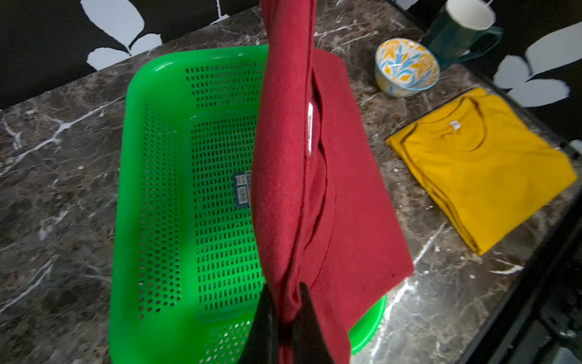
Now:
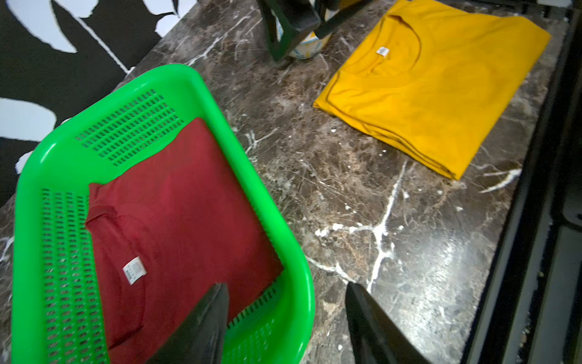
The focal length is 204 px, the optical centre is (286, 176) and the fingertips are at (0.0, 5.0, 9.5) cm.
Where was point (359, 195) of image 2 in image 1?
[402, 233]
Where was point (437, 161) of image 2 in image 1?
[470, 234]
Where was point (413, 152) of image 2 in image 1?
[454, 219]
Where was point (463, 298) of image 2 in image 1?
[454, 342]
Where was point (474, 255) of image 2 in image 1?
[472, 315]
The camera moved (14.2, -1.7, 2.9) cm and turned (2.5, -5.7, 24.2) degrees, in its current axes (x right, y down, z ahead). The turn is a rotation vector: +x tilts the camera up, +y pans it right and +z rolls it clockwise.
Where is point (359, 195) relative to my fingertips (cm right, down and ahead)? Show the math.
In image 1: (402, 233)
Lens distortion: small
Without the rotation = (402, 233) rotated by (-2.5, 5.7, -24.2) degrees = (448, 185)
Parallax in x = 448 - 359 = 89 px
Pixels from centre = 448 - 286 = 162 px
Depth = (focal length × move right - pixels from centre × move ahead) / parallax = (204 × 14.2 - 162 × 2.9) / 89 = (2896.8 - 469.8) / 89 = 2427 / 89 = 27.3 cm
Right of the camera = (x - centre x) × depth / focal length = (359 - 286) × 27.3 / 204 = 9.8 cm
Down from the camera = (y - centre y) × depth / focal length = (195 - 176) × 27.3 / 204 = 2.5 cm
Offset = (right, down, depth) - fingertips = (9.8, 2.5, 27.3) - (0.0, 5.0, 9.5) = (9.8, -2.5, 17.8) cm
Would the fingertips close on that exact spot? no
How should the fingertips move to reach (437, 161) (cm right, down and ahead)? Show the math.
In image 1: (470, 234)
Lens distortion: small
Without the rotation = (470, 234) rotated by (-2.5, 5.7, -24.2) degrees = (522, 155)
Parallax in x = 522 - 437 = 85 px
Pixels from centre = 522 - 286 = 236 px
Depth = (focal length × move right - pixels from centre × move ahead) / parallax = (204 × 14.2 - 236 × 2.9) / 85 = (2896.8 - 684.4) / 85 = 2212.4 / 85 = 26.0 cm
Right of the camera = (x - centre x) × depth / focal length = (437 - 286) × 26.0 / 204 = 19.2 cm
Down from the camera = (y - centre y) × depth / focal length = (161 - 176) × 26.0 / 204 = -1.9 cm
Offset = (right, down, depth) - fingertips = (19.2, -1.9, 26.0) - (0.0, 5.0, 9.5) = (19.2, -6.9, 16.5) cm
Would the fingertips close on that exact spot? no
